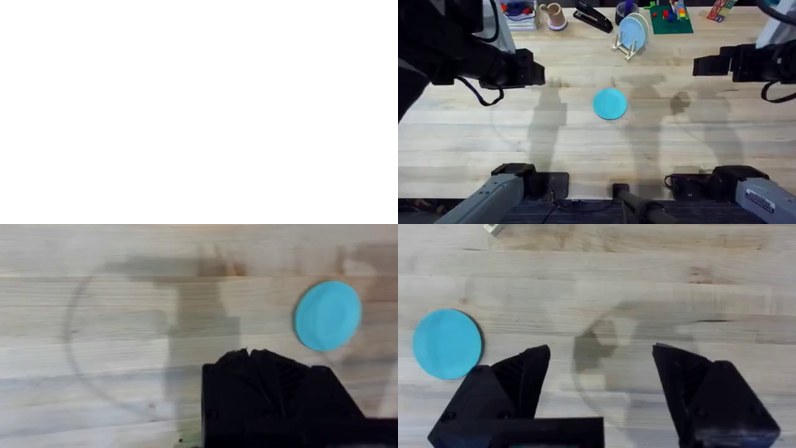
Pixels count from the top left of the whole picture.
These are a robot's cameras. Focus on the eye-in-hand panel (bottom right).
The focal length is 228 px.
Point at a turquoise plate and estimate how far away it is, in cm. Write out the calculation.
Location: (447, 343)
Edge pixels: (422, 368), (473, 318)
Span in the image = sqrt((473 - 422)^2 + (368 - 318)^2) = 71 px
Actual span ≈ 12.0 cm
Distance from the camera = focal length * actual span / span in the image = 228 * 12.0 / 71 = 38.5 cm
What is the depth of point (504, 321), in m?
0.37
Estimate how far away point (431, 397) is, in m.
0.38
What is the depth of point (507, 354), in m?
0.38
